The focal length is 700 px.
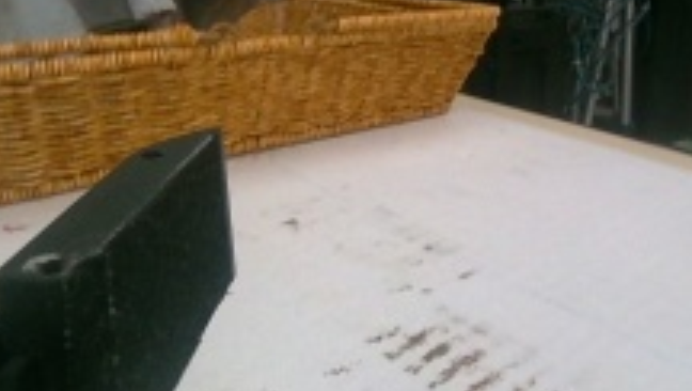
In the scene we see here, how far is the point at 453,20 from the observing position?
50.3 cm

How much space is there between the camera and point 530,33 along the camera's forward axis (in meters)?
2.03

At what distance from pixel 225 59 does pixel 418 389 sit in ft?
0.84

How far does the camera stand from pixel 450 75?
1.790ft

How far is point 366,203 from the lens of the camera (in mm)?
392

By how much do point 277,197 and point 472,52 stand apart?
0.748 feet

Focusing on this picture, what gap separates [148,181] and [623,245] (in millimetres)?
293

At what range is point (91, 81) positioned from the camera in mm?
385

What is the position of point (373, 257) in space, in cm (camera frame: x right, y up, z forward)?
(1.4, -2.8, 32.7)

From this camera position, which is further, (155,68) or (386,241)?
(155,68)

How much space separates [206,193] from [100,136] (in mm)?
334

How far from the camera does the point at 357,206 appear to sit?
0.39 m

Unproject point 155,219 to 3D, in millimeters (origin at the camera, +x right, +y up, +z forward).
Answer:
(-21, -2, 83)

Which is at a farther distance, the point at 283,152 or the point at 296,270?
the point at 283,152

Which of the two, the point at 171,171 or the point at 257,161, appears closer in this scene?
the point at 171,171

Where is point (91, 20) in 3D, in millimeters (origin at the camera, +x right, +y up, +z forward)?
(-159, 111, 454)

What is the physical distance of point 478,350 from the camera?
25.3cm

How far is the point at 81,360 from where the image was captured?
71 millimetres

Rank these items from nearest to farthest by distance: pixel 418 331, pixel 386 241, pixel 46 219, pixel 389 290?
pixel 418 331
pixel 389 290
pixel 386 241
pixel 46 219

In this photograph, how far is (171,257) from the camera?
87 mm

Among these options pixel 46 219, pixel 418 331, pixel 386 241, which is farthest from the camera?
pixel 46 219

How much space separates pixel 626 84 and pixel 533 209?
7.400ft

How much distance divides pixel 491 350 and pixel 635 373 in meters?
0.05
